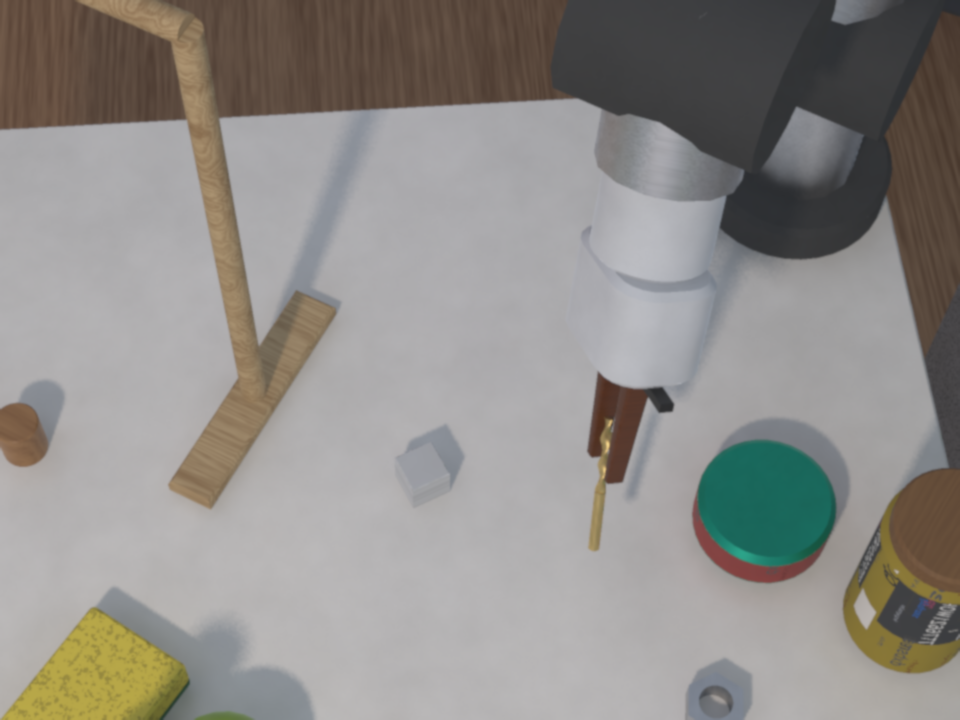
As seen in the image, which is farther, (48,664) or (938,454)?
(938,454)

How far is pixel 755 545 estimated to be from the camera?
110.0cm

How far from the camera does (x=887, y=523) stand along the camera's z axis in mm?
1016

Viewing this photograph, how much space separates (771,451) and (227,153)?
17.06 inches

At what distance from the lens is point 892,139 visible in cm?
210.5

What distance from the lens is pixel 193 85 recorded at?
88.6 cm

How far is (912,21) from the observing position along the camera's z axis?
107.8 centimetres

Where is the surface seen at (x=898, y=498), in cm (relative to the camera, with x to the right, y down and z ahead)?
(22.9, 7.6, 100.6)

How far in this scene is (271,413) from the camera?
117.3 centimetres

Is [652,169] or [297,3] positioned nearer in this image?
[652,169]

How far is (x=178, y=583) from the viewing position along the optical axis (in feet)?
3.672

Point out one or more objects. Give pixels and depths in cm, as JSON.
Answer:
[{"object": "block", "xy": [422, 474], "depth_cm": 113.0}, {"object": "cylinder", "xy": [22, 435], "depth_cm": 112.8}]

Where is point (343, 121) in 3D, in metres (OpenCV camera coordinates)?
(-0.096, -0.168, 1.293)

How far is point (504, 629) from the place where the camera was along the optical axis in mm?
1109

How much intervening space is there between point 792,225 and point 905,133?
0.953m

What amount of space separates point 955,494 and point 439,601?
1.032 feet

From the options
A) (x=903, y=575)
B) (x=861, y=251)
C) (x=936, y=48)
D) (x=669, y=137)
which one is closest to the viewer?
(x=669, y=137)

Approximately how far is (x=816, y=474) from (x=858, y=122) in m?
0.216
